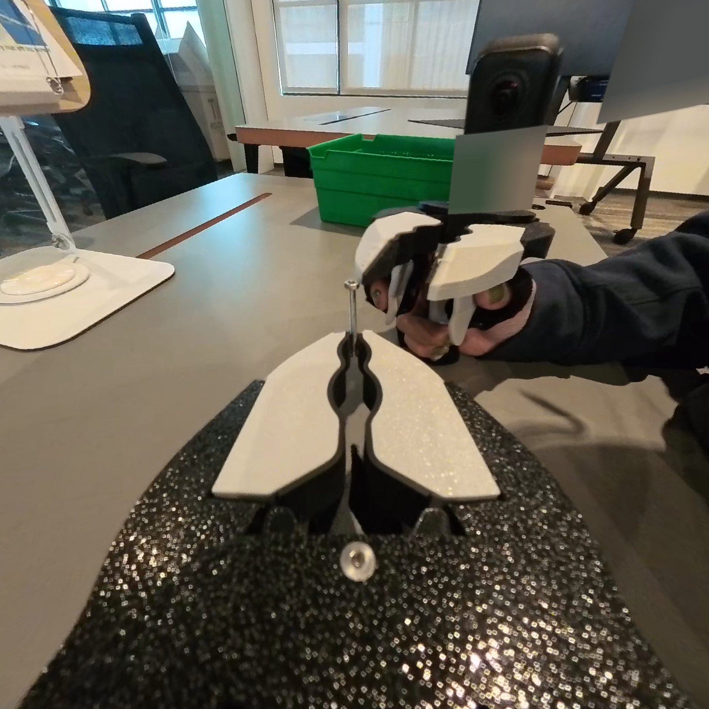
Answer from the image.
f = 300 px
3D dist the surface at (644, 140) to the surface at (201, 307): 4.234m.
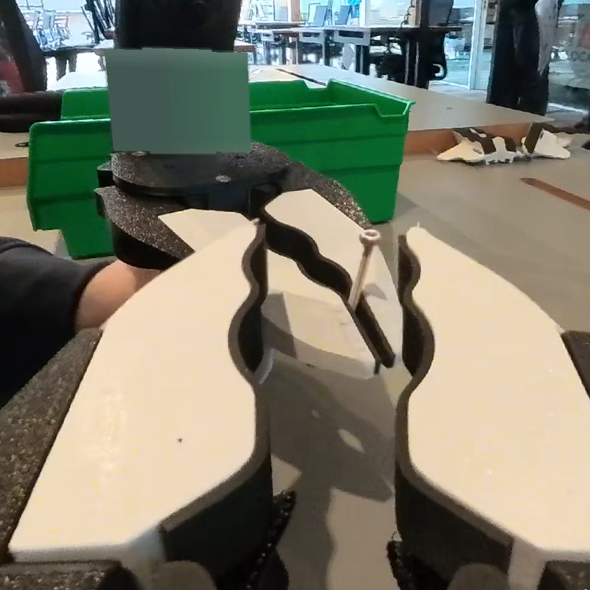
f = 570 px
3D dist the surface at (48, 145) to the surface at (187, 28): 0.218m.
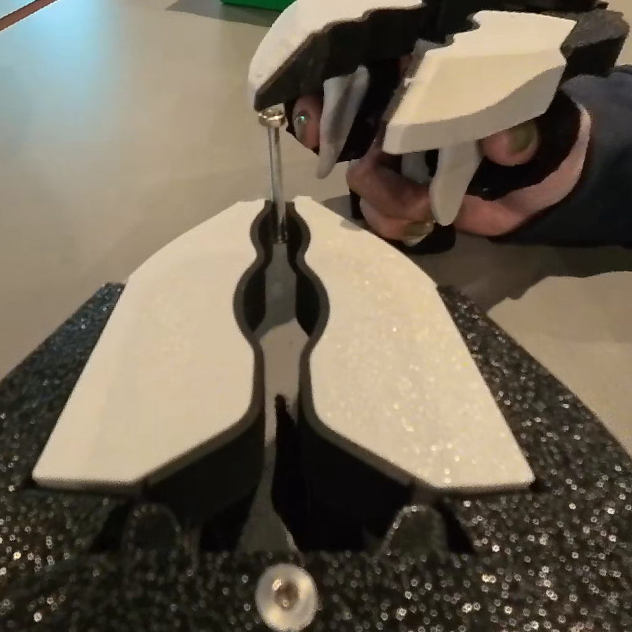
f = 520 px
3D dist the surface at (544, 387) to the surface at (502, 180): 0.095m.
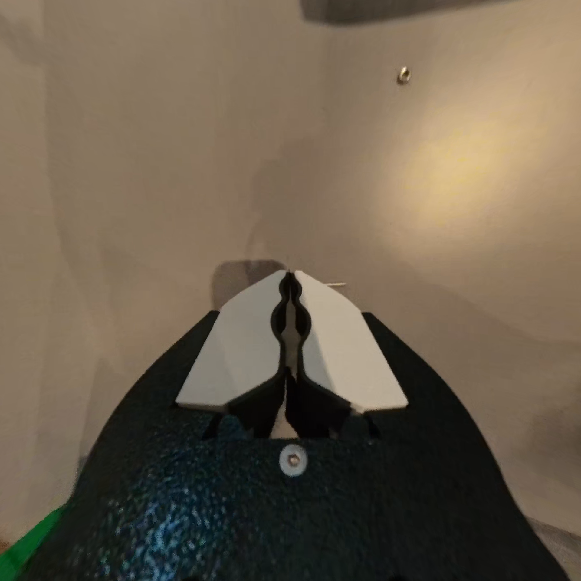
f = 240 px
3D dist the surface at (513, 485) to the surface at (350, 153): 0.220m.
